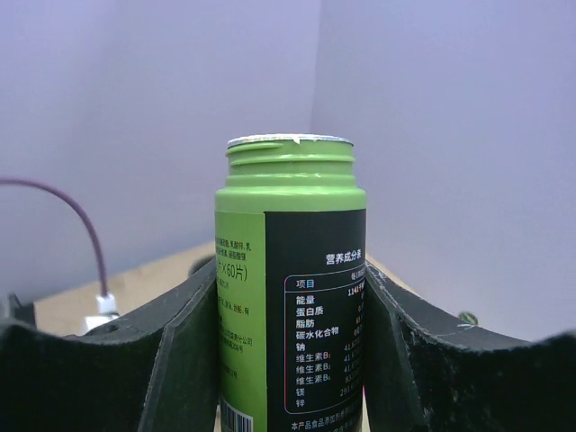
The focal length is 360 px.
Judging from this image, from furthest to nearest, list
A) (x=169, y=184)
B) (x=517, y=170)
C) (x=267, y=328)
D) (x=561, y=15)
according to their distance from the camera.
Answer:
(x=169, y=184) > (x=517, y=170) > (x=561, y=15) > (x=267, y=328)

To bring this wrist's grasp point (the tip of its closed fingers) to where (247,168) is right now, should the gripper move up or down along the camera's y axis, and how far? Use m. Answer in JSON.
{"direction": "up", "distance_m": 0.033}

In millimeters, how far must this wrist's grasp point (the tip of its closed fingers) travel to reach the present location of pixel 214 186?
747

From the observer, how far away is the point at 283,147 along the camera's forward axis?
0.10m

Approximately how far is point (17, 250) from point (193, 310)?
2.582ft

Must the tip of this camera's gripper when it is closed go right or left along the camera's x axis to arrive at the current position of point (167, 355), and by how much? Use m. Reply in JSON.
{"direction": "left", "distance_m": 0.024}

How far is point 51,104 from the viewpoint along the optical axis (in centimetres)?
59.6

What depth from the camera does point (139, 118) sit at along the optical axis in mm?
687

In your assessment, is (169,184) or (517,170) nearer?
(517,170)

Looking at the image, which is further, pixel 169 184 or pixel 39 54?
pixel 169 184

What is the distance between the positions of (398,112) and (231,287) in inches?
26.44

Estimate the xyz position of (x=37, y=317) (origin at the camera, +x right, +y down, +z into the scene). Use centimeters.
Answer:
(-50.4, 18.7, 68.4)

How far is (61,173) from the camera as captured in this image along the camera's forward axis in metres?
0.66

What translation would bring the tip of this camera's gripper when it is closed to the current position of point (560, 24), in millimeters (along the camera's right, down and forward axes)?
(339, -268, 297)

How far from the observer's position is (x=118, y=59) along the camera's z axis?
61.8 centimetres

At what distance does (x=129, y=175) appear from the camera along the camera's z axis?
2.399 feet

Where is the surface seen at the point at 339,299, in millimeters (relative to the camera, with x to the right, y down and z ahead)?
(13, 22, 100)

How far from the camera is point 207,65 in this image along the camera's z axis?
2.326ft

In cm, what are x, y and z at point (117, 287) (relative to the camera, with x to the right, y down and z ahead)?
(-38.3, 14.2, 75.8)

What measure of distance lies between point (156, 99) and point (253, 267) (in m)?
0.69

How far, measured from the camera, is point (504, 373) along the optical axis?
0.05 m

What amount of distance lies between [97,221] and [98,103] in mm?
247

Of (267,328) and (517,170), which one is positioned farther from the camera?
(517,170)

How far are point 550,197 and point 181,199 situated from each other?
0.71 metres

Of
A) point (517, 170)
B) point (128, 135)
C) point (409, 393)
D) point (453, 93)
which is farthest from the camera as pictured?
point (128, 135)

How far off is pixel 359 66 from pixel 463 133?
27.6 centimetres

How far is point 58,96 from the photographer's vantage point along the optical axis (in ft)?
1.96
